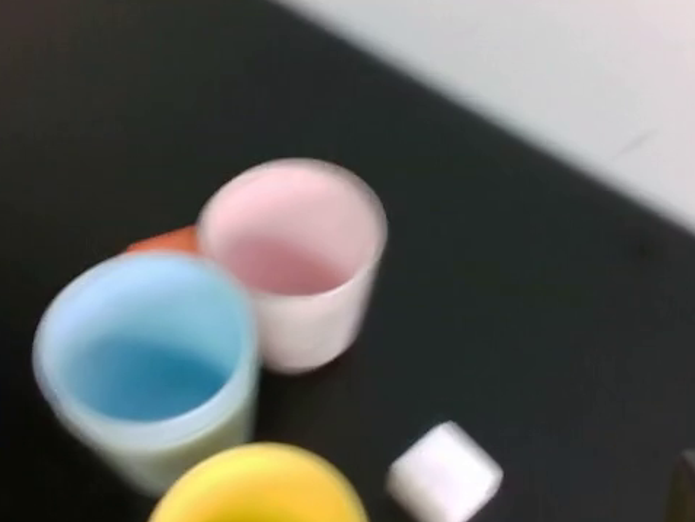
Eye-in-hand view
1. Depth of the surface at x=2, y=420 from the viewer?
It's about 0.427 meters away.
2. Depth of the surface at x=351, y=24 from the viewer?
It's about 0.586 meters away.
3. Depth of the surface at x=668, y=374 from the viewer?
It's about 0.462 meters away.
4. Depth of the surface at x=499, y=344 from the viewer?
It's about 0.465 meters away.
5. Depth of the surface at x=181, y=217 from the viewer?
It's about 0.500 meters away.
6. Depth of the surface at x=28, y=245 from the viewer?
It's about 0.484 meters away.
